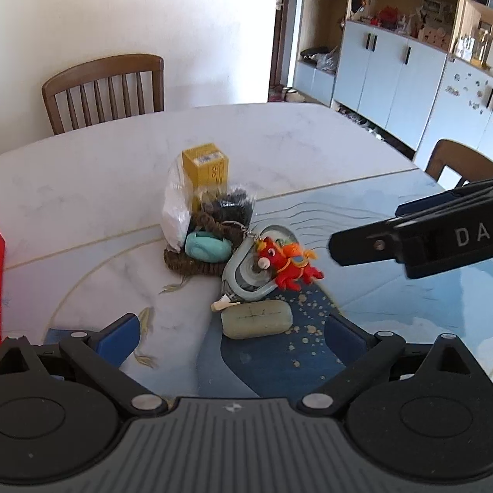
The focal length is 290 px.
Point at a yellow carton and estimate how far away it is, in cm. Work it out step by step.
Position in the image: (204, 163)
Edge pixels: (183, 169), (228, 162)
Size in the image = sqrt((228 - 183)^2 + (169 - 162)^2) = 46 px
Actual size ≈ 3.9 cm
Depth = focal length * actual size / size in the image = 290 * 3.9 / 46 = 24.6 cm
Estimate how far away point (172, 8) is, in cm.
80.8
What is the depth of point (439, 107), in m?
1.41
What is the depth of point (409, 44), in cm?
138.4
